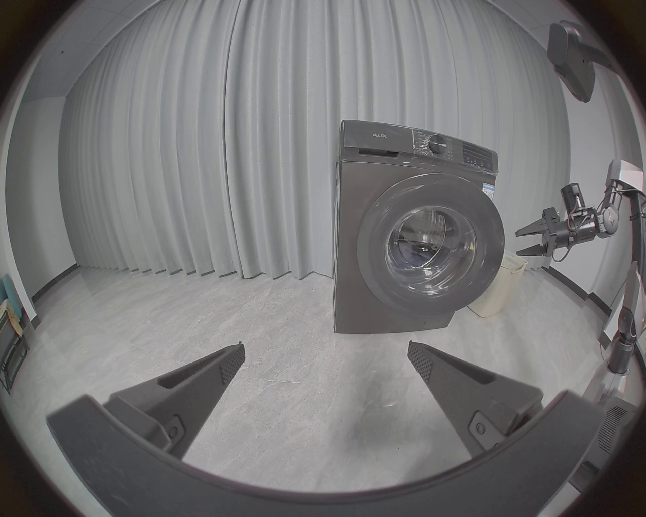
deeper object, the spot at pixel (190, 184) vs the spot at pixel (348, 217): the spot at pixel (190, 184)
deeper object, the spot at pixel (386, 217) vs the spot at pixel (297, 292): the spot at pixel (297, 292)
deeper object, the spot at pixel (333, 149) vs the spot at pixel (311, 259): the spot at pixel (311, 259)
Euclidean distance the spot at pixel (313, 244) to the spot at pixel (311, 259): 4.8 inches
